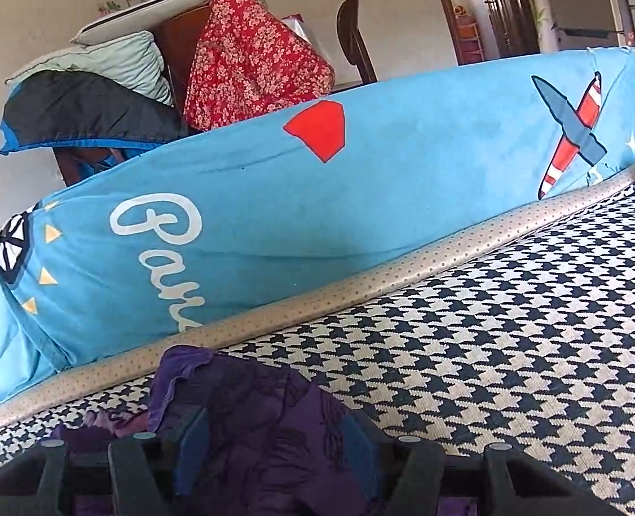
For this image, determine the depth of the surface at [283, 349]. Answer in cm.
Roughly 33 cm from the viewpoint.
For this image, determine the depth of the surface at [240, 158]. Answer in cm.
Roughly 37 cm from the viewpoint.
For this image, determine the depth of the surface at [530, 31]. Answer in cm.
Roughly 311 cm from the viewpoint.
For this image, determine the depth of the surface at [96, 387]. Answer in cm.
Roughly 34 cm from the viewpoint.
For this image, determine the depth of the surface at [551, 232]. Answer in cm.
Roughly 38 cm from the viewpoint.
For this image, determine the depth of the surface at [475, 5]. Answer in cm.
Roughly 351 cm from the viewpoint.
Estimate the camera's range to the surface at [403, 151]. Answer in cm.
That's 39 cm.
